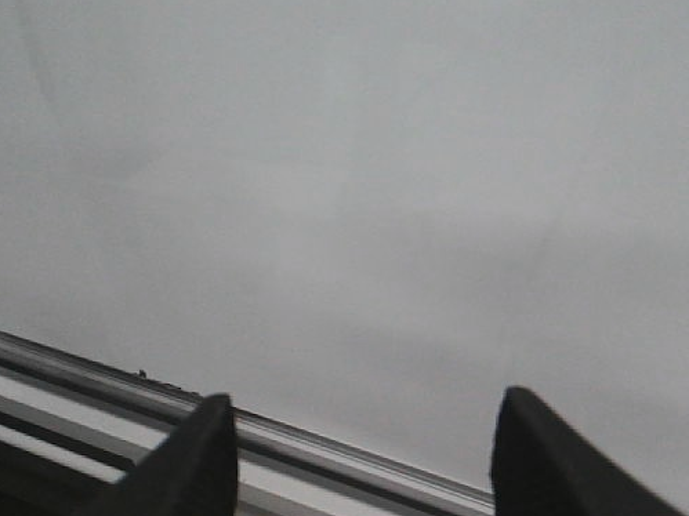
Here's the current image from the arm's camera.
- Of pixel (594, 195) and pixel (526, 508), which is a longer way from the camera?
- pixel (594, 195)
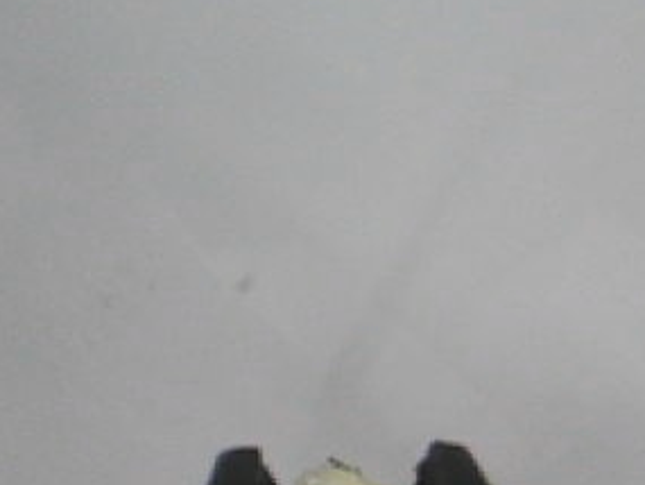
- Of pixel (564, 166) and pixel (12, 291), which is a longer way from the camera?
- pixel (12, 291)
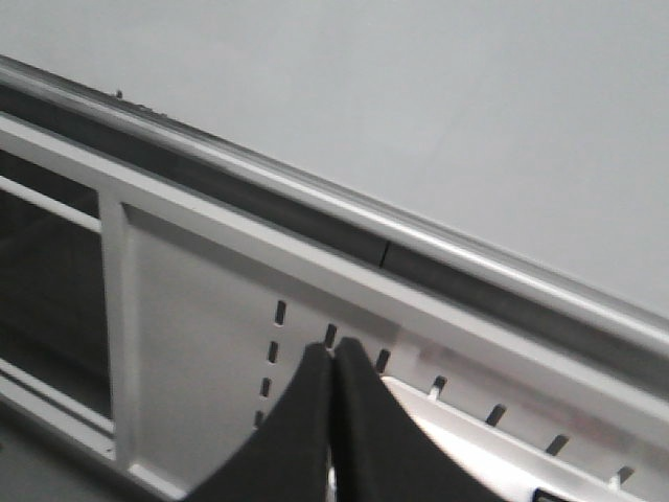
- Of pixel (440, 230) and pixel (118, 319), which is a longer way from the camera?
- pixel (118, 319)
